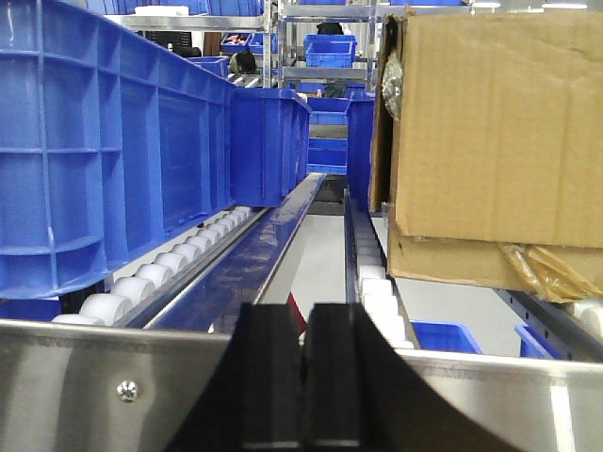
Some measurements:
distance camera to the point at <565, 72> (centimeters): 30.8
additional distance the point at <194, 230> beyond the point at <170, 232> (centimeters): 11.8
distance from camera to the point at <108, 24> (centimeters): 28.9
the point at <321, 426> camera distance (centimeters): 7.3
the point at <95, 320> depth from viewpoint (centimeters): 27.9
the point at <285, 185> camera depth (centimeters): 71.2
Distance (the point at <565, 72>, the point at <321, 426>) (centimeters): 31.6
